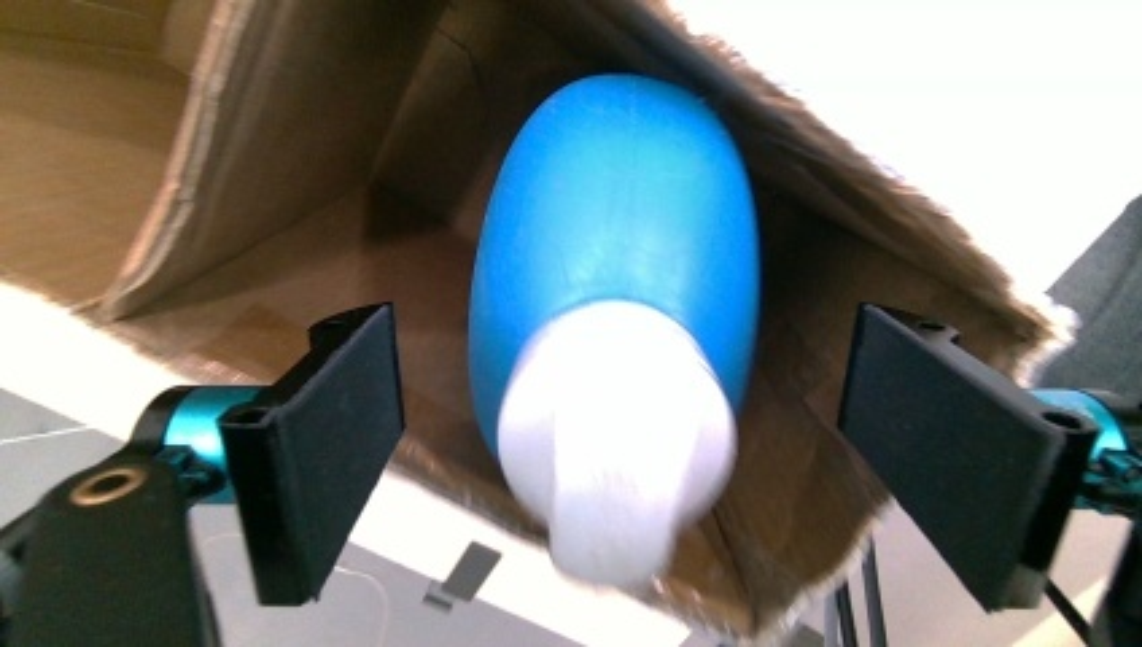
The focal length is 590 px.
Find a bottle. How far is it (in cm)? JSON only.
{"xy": [615, 276], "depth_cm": 9.0}
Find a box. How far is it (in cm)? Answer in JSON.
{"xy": [354, 101], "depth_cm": 18.2}
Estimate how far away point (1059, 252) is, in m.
0.27
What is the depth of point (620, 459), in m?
0.06
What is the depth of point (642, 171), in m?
0.10
